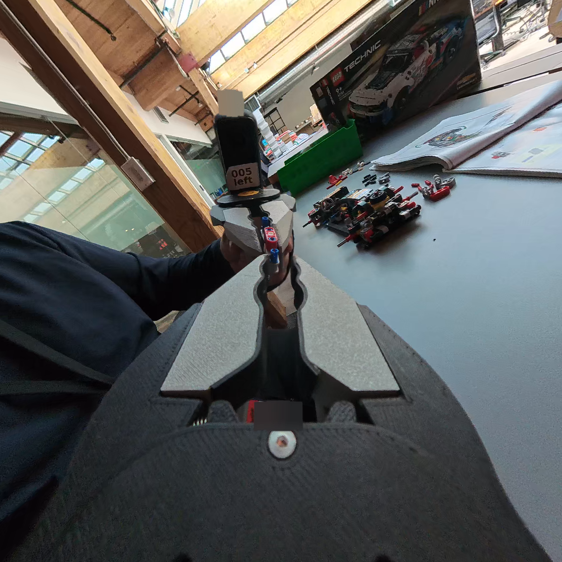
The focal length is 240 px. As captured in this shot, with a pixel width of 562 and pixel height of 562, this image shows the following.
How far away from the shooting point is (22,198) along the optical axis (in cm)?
293.1

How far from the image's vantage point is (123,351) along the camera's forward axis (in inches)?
12.25

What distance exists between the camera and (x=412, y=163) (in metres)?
0.433

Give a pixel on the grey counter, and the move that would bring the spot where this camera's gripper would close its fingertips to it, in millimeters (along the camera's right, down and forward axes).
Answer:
(456, 304), offset (139, 32, 34)

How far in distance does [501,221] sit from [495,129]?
23.6 cm

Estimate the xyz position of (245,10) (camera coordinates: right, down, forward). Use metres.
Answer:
(-0.628, -4.740, 4.130)

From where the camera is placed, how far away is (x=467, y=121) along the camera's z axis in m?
0.462

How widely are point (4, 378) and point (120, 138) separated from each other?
1.106 meters

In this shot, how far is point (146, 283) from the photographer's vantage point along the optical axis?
0.445m

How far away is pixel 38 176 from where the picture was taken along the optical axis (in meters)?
3.183

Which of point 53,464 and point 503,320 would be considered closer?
point 503,320

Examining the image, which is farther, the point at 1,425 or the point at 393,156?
the point at 393,156

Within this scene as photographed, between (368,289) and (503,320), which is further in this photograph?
(368,289)

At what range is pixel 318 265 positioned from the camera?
362mm

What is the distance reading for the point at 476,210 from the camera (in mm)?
261

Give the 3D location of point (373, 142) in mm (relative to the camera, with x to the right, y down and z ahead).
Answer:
(324, -482, 821)

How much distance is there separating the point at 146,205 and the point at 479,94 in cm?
466.9

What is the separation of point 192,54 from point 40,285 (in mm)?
6031
